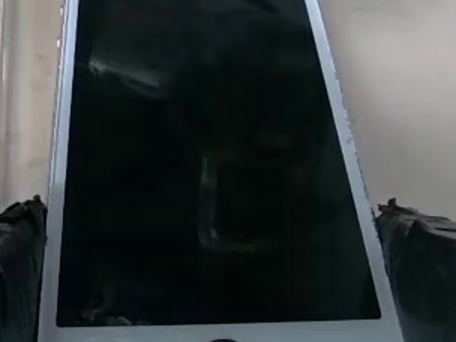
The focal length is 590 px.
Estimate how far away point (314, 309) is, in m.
0.09
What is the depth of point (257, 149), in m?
0.10
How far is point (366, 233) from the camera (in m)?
0.10
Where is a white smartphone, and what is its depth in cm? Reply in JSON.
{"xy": [216, 309], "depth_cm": 8.8}
